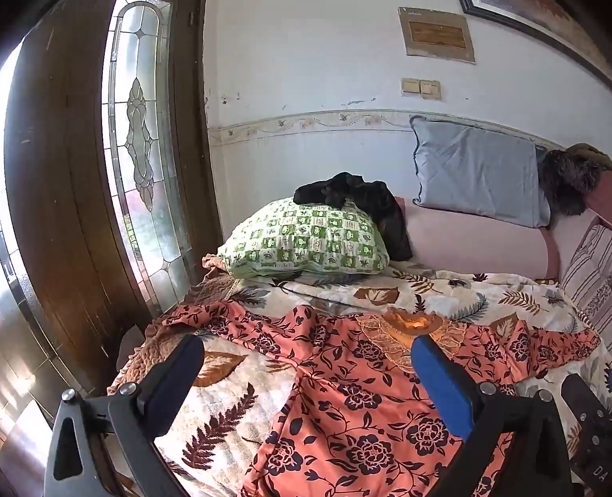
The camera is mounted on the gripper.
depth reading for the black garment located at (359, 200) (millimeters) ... 835
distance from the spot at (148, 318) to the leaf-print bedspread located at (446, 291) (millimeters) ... 1129
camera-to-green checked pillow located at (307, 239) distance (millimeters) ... 711
